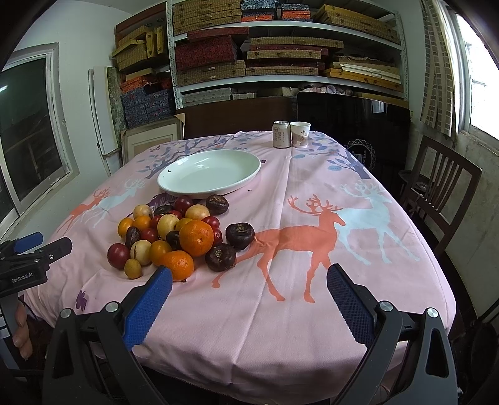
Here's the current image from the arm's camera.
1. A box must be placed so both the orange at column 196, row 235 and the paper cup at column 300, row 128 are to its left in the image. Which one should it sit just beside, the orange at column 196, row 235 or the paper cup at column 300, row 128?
The paper cup
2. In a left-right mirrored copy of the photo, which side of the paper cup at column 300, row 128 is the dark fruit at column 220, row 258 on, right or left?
Right
